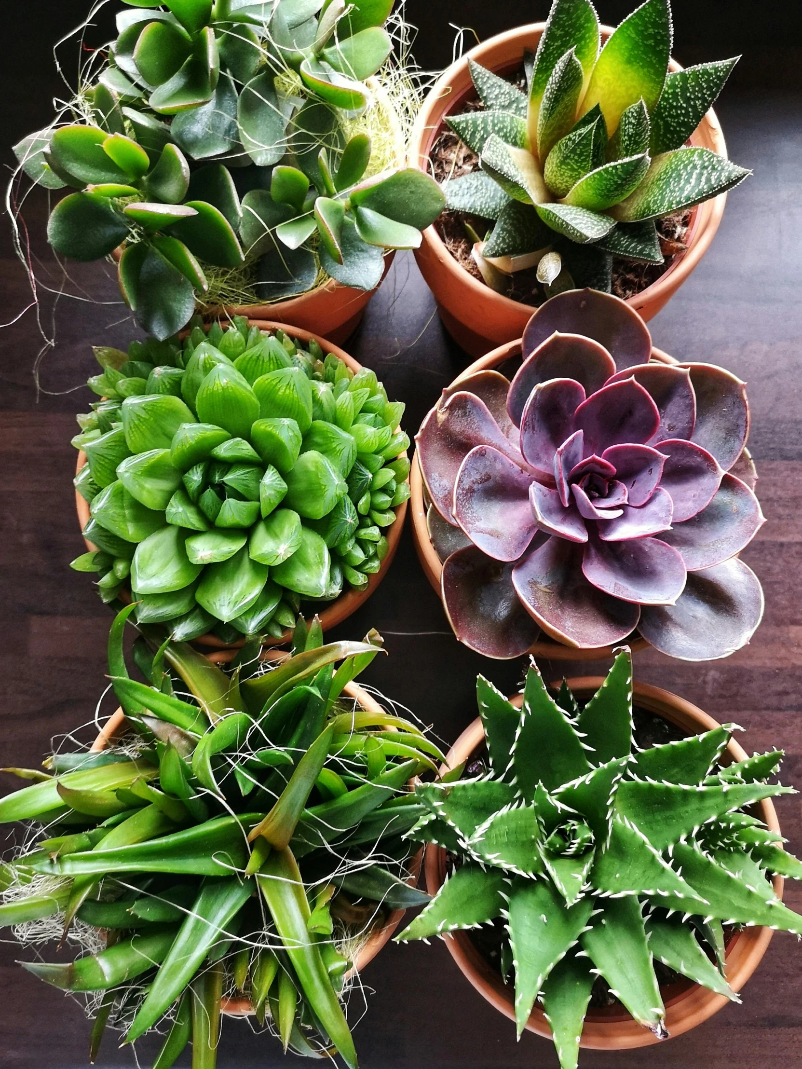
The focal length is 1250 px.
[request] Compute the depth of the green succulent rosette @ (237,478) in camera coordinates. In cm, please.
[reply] 30.4 cm
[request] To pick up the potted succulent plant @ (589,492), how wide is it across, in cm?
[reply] 9.4 cm
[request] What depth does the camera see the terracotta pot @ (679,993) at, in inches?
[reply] 13.2 in
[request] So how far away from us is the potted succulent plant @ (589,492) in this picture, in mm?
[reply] 311 mm
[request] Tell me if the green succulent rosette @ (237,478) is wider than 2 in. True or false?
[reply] True
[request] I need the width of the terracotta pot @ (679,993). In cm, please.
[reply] 9.3 cm
